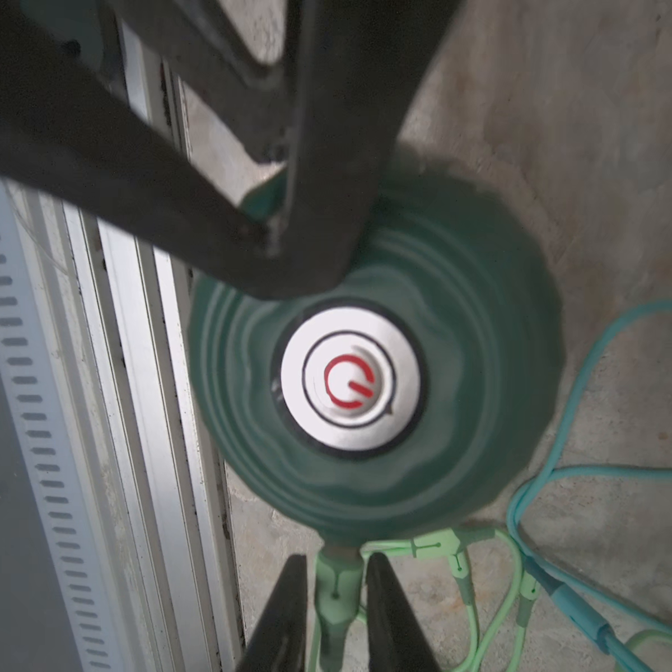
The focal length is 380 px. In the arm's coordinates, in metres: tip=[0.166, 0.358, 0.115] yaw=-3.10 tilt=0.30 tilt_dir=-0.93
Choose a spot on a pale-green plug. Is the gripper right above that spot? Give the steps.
Pale-green plug: at (336, 587)
Going straight down, the gripper lands at: (336, 572)
Offset right in the picture ≈ 0.002 m
Offset up in the picture ≈ 0.007 m (as if seen from straight overhead; perspective puts the point's pixel below the landing spot)
Picture right, in the arm's axes = (cos(yaw), sin(yaw)) = (cos(-3.10), sin(-3.10)) = (-0.999, -0.042)
Picture up, in the arm's axes = (-sin(yaw), cos(yaw)) = (0.042, -0.999)
Move = offset right × picture right + offset up × picture up = 0.002 × (-0.999, -0.042) + 0.007 × (0.042, -0.999) = (-0.002, -0.007) m
Target = tip + move = (0.166, 0.358) + (-0.002, -0.007) = (0.164, 0.351) m
Length of the move = √((-0.002)² + (-0.007)²) = 0.007 m
Lined up (within 0.02 m)? 0.007 < 0.02, so yes
